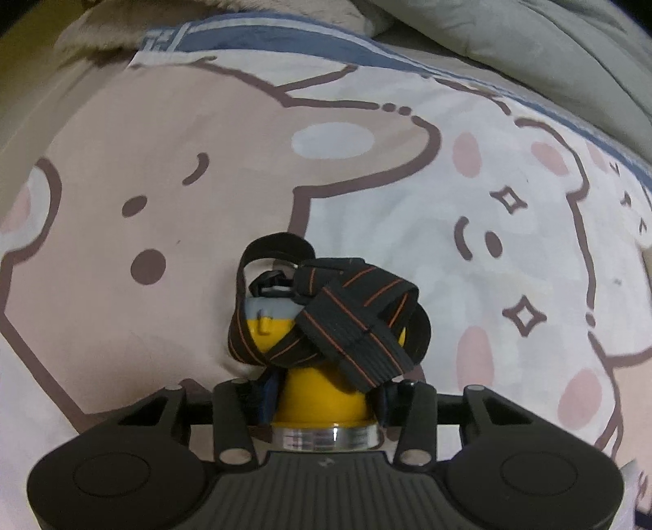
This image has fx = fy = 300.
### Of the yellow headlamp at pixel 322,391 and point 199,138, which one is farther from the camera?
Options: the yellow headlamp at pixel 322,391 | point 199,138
point 199,138

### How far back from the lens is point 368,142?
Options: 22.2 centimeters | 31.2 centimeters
22.2 centimeters

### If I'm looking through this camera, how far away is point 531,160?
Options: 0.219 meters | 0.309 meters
0.219 meters

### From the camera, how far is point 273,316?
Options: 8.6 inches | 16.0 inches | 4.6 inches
4.6 inches

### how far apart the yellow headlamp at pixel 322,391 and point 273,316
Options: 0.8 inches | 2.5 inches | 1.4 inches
1.4 inches

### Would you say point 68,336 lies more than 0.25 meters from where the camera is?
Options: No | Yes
No

